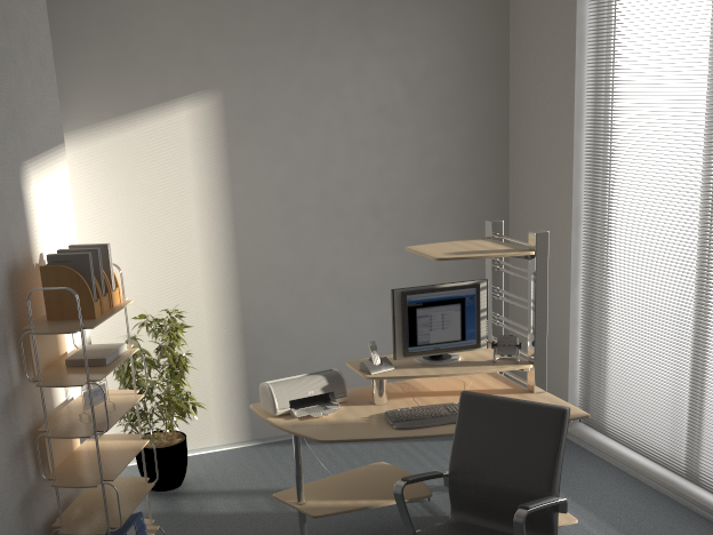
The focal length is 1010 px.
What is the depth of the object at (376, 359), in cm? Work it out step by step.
Endpoints: (370, 341), (393, 369)
True size ≈ 19.2 cm
Size in the image = √((393 - 370)² + (369 - 341)²) = 36 px
Distance from the camera = focal length · true size / size in the image = 1010 · 19.2 / 36 = 538.7 cm
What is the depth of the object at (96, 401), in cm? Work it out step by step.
Endpoints: (88, 384), (88, 420)
True size ≈ 17.7 cm
Size in the image = 420 - 384 = 36 px
Distance from the camera = focal length · true size / size in the image = 1010 · 17.7 / 36 = 496.6 cm
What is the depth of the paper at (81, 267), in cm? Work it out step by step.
Endpoints: (46, 255), (98, 298)
True size ≈ 31.6 cm
Size in the image = √((98 - 46)² + (298 - 255)²) = 67 px
Distance from the camera = focal length · true size / size in the image = 1010 · 31.6 / 67 = 476.4 cm
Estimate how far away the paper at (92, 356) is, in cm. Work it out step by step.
Endpoints: (66, 356), (122, 354)
True size ≈ 27.7 cm
Size in the image = √((122 - 66)² + (356 - 354)²) = 56 px
Distance from the camera = focal length · true size / size in the image = 1010 · 27.7 / 56 = 499.6 cm
